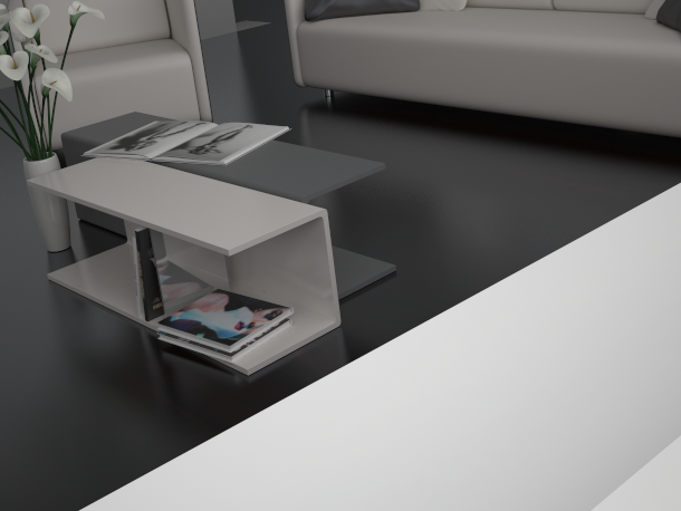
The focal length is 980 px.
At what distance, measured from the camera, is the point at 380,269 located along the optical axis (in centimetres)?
272

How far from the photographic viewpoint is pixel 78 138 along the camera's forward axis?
324 cm

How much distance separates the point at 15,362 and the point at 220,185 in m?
0.68

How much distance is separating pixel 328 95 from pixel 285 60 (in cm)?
102

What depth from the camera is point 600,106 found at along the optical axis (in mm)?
3498

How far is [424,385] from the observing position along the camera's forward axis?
0.48 metres

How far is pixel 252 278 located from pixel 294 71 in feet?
7.28

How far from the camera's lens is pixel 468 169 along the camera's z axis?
3.47 meters

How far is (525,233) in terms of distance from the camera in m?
2.88

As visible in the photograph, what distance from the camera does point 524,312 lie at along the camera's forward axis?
541 mm

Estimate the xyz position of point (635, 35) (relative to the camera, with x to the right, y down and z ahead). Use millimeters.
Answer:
(1053, -784, 3438)

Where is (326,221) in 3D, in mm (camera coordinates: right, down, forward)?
(-33, -83, 2361)

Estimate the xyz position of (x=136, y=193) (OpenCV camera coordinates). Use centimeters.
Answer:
(-54, -17, 262)

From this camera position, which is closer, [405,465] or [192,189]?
[405,465]

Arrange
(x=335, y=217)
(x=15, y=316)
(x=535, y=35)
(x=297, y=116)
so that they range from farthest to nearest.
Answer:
(x=297, y=116) > (x=535, y=35) > (x=335, y=217) > (x=15, y=316)

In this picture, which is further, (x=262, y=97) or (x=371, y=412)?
(x=262, y=97)

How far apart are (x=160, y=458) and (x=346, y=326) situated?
24.5 inches

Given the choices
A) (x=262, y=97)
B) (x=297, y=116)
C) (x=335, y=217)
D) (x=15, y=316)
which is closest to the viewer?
(x=15, y=316)

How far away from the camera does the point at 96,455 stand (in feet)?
6.78

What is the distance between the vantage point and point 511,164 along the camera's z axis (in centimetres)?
347

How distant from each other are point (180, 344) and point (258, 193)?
0.42 m

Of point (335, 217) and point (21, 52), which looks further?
point (335, 217)

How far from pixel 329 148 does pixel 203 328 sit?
5.27ft
